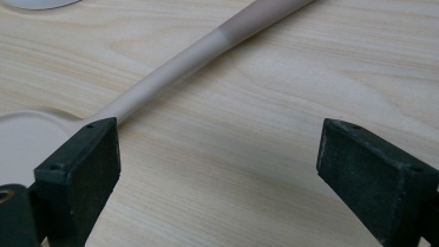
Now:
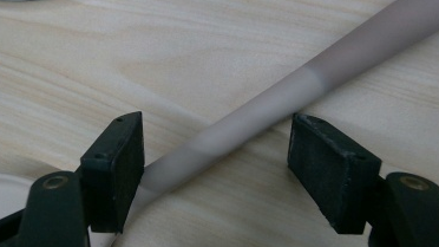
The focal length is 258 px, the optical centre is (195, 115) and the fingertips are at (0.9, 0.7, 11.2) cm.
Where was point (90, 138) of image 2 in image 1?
[88, 92]
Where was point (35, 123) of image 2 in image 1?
[54, 85]
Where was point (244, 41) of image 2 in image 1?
[190, 21]
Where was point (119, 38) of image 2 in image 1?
[109, 26]
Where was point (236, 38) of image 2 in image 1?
[185, 19]
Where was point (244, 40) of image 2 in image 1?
[190, 20]
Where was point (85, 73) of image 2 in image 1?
[87, 51]
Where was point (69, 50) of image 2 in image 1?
[77, 37]
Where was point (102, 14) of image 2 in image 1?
[99, 12]
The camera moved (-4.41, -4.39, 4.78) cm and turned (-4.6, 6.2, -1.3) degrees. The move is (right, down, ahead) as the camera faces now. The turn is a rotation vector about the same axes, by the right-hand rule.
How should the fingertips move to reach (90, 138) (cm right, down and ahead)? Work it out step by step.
Match in image 1: (88, 92)
Lens distortion: small
Corrected for the turn = (88, 92) rotated by (4.6, -6.2, 1.3) degrees = (53, 66)
Shift in y = 66 - 138 = -72 px
Pixels from centre = 66 - 115 = -49 px
Depth = (focal length · move down - pixels from centre · move ahead) / shift = (258 · (-4.39) - (-49) · 4.78) / (-72) = (-1132.62 - (-234.22)) / (-72) = -898.4 / (-72) = 12.5 cm
Right of the camera = (x - centre x) · depth / focal length = (90 - 195) · 12.5 / 258 = -5.1 cm
Down from the camera = (y - centre y) · depth / focal length = (138 - 115) · 12.5 / 258 = 1.1 cm
Offset = (right, down, depth) - fingertips = (-5.1, 1.1, 12.5) - (0.9, 0.7, 11.2) = (-6.0, 0.4, 1.3) cm
Between the fingers? no
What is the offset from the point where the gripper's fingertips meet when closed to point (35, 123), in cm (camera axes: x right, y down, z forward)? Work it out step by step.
Match in image 1: (54, 85)
Lens distortion: small
Corrected for the turn = (54, 85) rotated by (4.6, -6.2, 1.3) degrees = (14, 57)
Shift in y = 57 - 123 = -66 px
Pixels from centre = 57 - 115 = -58 px
Depth = (focal length · move down - pixels from centre · move ahead) / shift = (258 · (-4.39) - (-58) · 4.78) / (-66) = (-1132.62 - (-277.24)) / (-66) = -855.38 / (-66) = 13.0 cm
Right of the camera = (x - centre x) · depth / focal length = (35 - 195) · 13.0 / 258 = -8.1 cm
Down from the camera = (y - centre y) · depth / focal length = (123 - 115) · 13.0 / 258 = 0.4 cm
Offset = (right, down, depth) - fingertips = (-8.1, 0.4, 13.0) - (0.9, 0.7, 11.2) = (-9.0, -0.3, 1.8) cm
Between the fingers? no
